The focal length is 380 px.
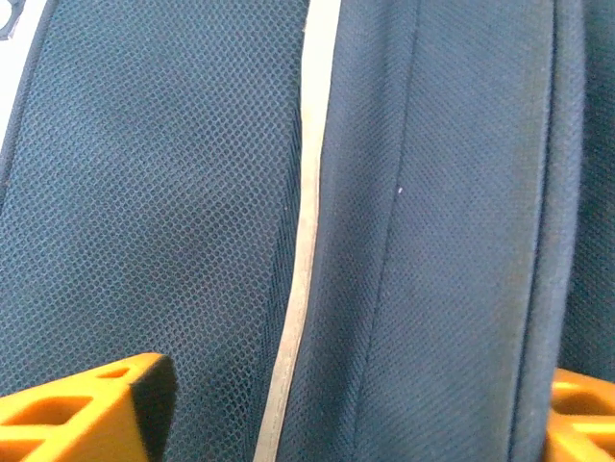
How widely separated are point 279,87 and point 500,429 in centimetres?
11.1

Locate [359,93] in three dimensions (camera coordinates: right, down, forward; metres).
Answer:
(0.017, -0.041, 0.114)

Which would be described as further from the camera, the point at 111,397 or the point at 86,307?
the point at 86,307

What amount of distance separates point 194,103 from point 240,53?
0.023 m

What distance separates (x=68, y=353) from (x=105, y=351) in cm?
1.2

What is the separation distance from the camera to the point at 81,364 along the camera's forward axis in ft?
0.391

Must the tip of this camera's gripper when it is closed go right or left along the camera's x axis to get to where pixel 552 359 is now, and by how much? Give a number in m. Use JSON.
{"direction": "right", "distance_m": 0.038}

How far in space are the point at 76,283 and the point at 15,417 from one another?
66 mm

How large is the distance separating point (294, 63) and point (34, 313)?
119 mm

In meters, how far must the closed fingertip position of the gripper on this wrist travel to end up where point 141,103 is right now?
0.107

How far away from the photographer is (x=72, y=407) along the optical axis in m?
0.072

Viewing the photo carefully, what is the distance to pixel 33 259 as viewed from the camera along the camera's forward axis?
0.126m

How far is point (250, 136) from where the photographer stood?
0.125 metres

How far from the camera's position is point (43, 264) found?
0.413 ft

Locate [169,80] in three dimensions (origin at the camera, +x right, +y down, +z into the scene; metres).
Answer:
(-0.048, -0.053, 0.132)

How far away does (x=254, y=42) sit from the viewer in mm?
129

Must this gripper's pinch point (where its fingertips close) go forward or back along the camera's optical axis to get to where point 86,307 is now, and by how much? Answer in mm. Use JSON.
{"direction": "forward", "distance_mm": 29}

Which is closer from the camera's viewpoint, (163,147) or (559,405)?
(559,405)

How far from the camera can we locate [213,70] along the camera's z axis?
5.11 inches

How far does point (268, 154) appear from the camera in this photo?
0.124 metres

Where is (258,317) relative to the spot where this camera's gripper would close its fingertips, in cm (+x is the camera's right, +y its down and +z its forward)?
(-1.7, -0.6, 3.2)

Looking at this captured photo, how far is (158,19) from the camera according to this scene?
5.44 inches

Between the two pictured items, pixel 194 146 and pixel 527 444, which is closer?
pixel 527 444

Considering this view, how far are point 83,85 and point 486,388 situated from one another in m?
0.153

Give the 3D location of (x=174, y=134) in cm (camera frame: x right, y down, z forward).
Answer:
(-4.5, -3.3, 13.0)
